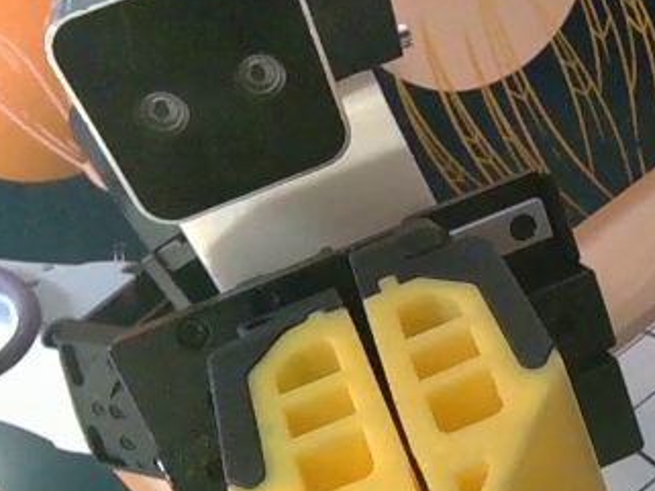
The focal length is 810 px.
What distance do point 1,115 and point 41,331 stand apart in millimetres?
493

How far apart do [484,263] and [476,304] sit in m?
0.011

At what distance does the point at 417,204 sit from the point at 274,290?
1.60 inches

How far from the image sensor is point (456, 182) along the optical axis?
2.559ft

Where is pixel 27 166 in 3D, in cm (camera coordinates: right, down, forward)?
(-25.7, -6.7, 75.1)

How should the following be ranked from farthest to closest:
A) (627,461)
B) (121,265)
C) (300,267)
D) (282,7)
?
(627,461) → (121,265) → (300,267) → (282,7)

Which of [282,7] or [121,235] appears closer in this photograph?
[282,7]

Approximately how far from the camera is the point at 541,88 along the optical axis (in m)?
0.778

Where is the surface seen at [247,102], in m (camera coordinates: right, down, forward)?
(-0.013, -0.025, 0.147)

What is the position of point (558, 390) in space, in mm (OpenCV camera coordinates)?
(33, 21, 112)

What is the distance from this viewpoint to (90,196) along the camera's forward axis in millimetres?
756

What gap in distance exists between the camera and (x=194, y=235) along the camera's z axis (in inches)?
6.95

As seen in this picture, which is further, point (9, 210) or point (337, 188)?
point (9, 210)

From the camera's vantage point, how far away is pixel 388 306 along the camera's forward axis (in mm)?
138

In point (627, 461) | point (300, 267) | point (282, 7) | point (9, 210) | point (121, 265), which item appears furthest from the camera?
point (9, 210)

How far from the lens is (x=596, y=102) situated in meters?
0.783

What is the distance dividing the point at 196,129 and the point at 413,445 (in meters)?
0.070

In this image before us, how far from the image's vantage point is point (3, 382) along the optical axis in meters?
0.310

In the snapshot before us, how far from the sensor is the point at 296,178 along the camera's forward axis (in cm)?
17.4

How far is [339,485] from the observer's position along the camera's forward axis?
0.117m

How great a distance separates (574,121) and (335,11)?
68.3 centimetres

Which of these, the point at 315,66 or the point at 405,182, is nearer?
the point at 315,66

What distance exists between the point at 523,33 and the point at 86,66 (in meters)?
0.696
